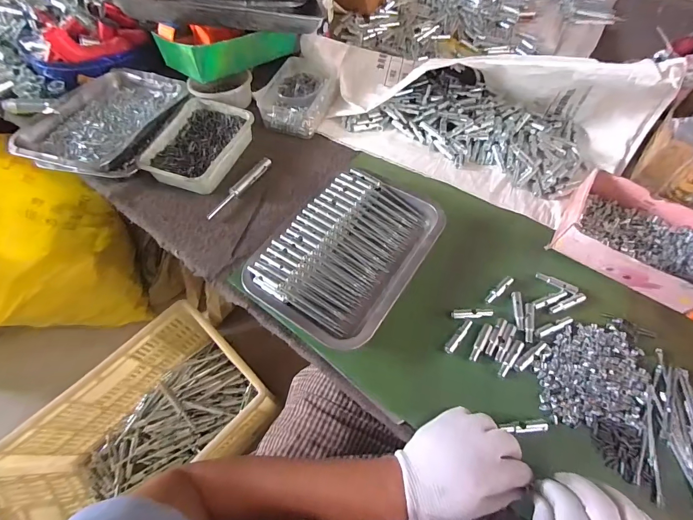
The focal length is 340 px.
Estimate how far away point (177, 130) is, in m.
0.544
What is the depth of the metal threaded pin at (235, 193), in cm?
53.7
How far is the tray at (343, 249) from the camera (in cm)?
45.3
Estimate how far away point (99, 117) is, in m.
0.555
